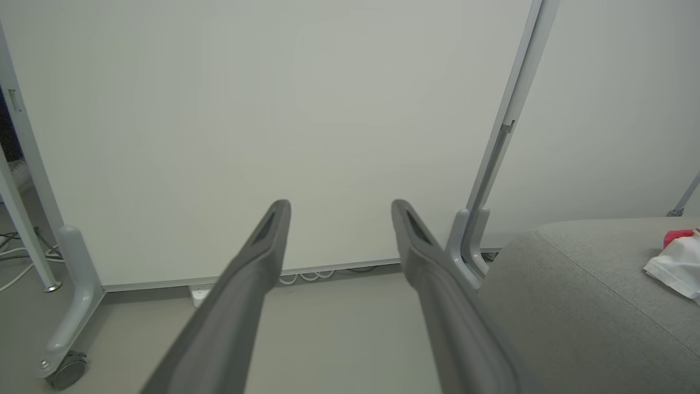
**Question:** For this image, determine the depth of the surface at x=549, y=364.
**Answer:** Somewhere near 43.7 cm.

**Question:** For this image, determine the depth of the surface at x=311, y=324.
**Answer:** Somewhere near 66.0 cm.

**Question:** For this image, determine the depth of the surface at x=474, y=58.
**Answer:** Somewhere near 58.6 cm.

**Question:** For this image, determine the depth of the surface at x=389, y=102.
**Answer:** Somewhere near 58.1 cm.

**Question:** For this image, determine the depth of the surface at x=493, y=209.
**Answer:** Somewhere near 82.3 cm.

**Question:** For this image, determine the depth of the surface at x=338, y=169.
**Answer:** Somewhere near 61.8 cm.

